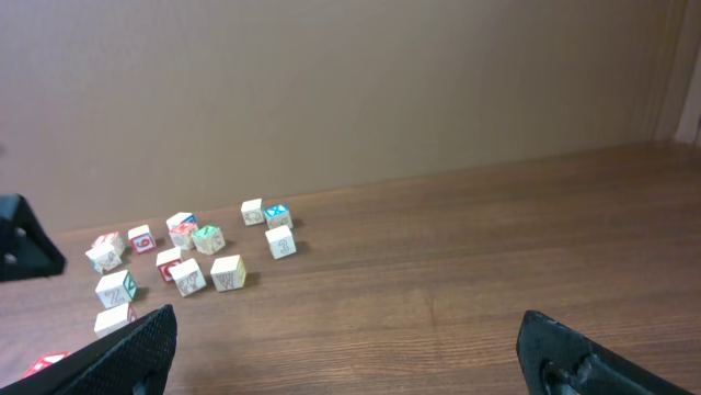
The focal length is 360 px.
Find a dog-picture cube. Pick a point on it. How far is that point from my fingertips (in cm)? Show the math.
Where the fingertips would meet: pixel (346, 327), depth ≈ 9.5 cm
Dog-picture cube: pixel (186, 273), depth ≈ 41.7 cm
Forward = object depth - fingertip depth = 41.7 - 9.5 = 32.2 cm
Right of the fingertips ≈ -18.9 cm
Down from the fingertips ≈ 5.6 cm
Straight-line distance = √(forward² + right² + down²) = √(32.2² + (-18.9)² + 5.6²) = 37.8 cm
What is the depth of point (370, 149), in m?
0.609
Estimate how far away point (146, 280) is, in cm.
47.2
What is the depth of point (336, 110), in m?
0.579
